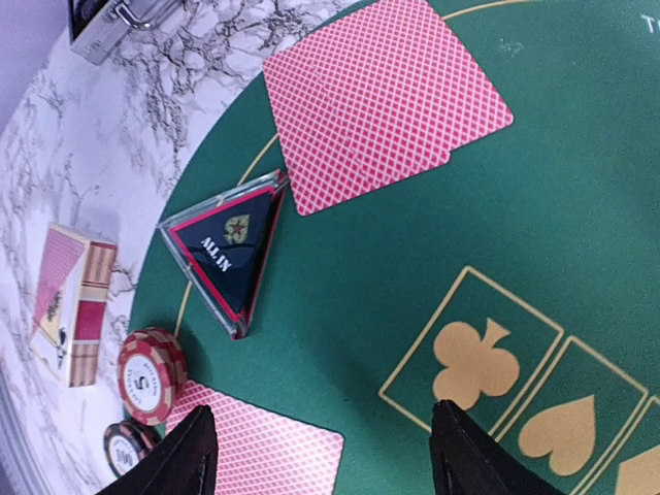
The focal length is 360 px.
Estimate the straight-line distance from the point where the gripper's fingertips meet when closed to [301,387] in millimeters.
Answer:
38

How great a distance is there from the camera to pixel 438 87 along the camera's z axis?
0.421ft

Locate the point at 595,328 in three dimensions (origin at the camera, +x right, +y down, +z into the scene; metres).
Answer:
(0.094, 0.029, 0.095)

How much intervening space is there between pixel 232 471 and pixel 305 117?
0.16 meters

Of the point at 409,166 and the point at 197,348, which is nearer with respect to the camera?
the point at 409,166

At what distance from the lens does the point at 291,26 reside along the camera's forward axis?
0.540 feet

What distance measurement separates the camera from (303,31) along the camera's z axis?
0.16 meters

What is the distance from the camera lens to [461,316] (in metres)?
0.11

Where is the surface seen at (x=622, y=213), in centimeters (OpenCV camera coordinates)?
(10.8, -1.1, 9.6)

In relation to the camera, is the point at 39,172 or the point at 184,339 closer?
the point at 184,339

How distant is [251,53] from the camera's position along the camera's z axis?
0.17 meters

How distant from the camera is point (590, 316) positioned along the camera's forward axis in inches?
3.80

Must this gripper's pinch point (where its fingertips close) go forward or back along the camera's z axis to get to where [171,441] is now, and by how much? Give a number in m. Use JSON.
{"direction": "back", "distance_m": 0.023}

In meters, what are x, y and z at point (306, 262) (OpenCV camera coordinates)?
(-0.006, 0.007, 0.137)

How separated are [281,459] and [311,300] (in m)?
0.07

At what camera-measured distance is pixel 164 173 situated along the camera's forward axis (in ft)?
0.58

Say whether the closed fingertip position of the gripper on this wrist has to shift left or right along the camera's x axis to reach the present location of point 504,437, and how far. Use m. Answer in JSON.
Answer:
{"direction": "right", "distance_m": 0.063}

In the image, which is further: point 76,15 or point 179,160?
point 76,15

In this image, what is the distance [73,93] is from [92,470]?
310 millimetres

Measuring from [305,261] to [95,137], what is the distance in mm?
197

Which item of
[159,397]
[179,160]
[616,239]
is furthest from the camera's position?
[179,160]

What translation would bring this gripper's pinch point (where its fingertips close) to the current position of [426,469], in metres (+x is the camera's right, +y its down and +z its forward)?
(0.037, 0.030, 0.014)

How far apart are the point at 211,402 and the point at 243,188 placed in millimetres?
95

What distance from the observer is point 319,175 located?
14.1 centimetres

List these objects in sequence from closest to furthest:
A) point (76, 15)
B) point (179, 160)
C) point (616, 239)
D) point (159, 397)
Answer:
point (616, 239), point (159, 397), point (179, 160), point (76, 15)

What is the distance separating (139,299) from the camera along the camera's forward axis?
0.17m

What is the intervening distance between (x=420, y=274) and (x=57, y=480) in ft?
1.04
